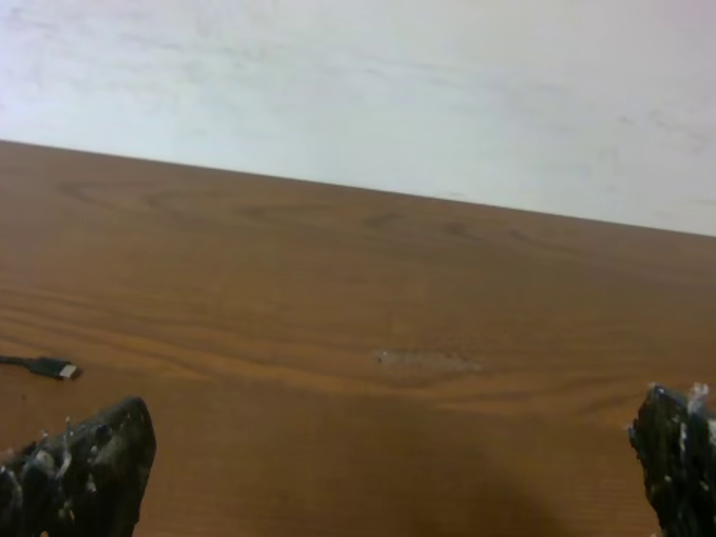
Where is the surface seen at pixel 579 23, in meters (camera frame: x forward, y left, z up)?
(0.495, -0.234, 0.259)

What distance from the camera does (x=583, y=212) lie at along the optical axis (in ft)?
1.974

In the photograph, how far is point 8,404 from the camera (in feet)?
0.951

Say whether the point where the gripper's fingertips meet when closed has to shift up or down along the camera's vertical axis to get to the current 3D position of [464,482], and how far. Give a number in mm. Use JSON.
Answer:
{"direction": "down", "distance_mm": 88}

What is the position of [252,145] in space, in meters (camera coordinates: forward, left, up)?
(0.580, 0.124, 0.146)

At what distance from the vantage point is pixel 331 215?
21.11 inches

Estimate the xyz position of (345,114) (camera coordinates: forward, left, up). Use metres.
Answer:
(0.552, 0.014, 0.176)

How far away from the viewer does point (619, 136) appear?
21.68 inches

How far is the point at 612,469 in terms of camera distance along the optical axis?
290 mm

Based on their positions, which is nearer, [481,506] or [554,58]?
[481,506]

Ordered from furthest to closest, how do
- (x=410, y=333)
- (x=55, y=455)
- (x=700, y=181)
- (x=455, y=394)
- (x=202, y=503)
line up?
(x=700, y=181) > (x=410, y=333) > (x=455, y=394) > (x=202, y=503) > (x=55, y=455)

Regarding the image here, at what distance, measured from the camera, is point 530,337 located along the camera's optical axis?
0.391 meters

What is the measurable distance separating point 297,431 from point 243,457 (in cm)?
3.4

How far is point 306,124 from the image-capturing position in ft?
1.842

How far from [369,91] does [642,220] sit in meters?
0.382

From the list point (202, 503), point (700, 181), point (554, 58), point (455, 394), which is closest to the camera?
point (202, 503)

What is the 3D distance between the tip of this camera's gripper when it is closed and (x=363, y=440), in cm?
20.9

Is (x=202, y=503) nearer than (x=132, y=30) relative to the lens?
Yes

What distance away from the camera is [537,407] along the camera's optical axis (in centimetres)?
32.8

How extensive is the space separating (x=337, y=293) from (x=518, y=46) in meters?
0.335

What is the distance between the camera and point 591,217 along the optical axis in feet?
1.984

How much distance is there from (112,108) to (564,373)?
55.7cm

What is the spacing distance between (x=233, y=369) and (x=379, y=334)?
0.366ft

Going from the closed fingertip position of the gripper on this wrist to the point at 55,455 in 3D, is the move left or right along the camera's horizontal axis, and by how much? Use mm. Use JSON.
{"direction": "left", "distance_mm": 49}

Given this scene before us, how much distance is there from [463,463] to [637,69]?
47.4 cm

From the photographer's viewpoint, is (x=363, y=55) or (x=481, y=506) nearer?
(x=481, y=506)

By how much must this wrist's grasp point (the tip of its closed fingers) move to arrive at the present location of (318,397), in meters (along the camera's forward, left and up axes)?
(0.223, 0.030, -0.050)
